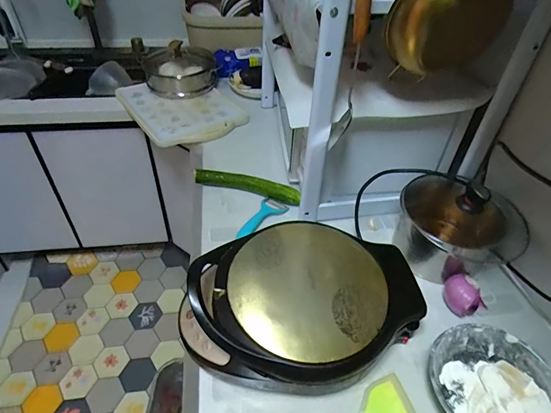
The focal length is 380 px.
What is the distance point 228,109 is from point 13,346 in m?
1.13

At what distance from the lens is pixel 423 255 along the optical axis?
0.73 meters

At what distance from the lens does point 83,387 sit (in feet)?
4.21

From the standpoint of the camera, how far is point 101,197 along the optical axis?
6.131 ft

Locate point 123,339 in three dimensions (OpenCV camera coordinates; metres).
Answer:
(-0.570, 0.496, 1.416)

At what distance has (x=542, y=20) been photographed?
59.9 centimetres

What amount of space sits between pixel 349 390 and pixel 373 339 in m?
0.09

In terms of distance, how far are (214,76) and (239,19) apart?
10.11 inches

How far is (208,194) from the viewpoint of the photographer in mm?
879

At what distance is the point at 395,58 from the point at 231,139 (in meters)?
0.56

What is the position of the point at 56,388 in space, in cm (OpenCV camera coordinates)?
(-73.8, 61.1, 127.6)

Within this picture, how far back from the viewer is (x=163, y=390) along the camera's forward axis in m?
1.04

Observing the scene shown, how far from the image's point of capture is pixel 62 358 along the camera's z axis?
4.370 feet

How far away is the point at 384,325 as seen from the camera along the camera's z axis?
21.63 inches

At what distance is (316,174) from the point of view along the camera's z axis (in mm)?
738

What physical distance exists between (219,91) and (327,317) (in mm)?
903

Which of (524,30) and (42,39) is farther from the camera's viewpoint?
(42,39)

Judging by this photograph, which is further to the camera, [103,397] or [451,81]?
[103,397]

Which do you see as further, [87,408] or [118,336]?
[118,336]

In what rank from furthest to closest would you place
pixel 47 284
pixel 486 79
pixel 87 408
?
1. pixel 47 284
2. pixel 87 408
3. pixel 486 79

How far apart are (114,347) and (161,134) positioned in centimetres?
83.9

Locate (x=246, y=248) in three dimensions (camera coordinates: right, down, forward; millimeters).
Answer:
(-49, 70, 628)

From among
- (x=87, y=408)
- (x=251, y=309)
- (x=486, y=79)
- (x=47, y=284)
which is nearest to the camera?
(x=251, y=309)
